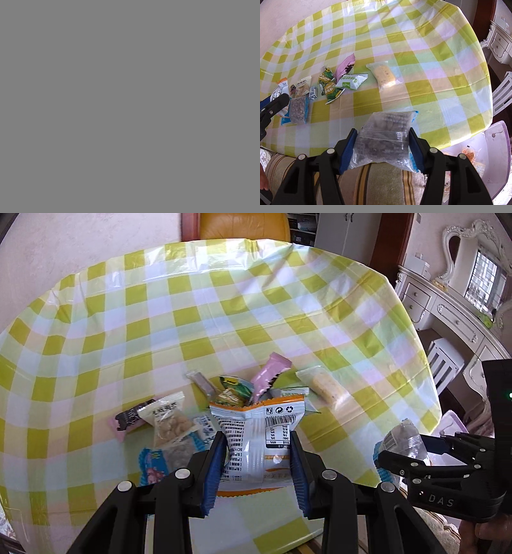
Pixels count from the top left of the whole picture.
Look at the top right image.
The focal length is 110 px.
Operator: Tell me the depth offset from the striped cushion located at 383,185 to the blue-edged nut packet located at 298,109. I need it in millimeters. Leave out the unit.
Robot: 68
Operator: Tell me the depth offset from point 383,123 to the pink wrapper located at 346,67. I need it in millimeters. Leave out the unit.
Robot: 118
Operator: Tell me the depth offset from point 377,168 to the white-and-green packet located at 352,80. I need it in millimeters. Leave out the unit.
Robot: 48
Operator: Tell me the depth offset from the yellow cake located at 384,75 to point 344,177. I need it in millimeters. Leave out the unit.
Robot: -88
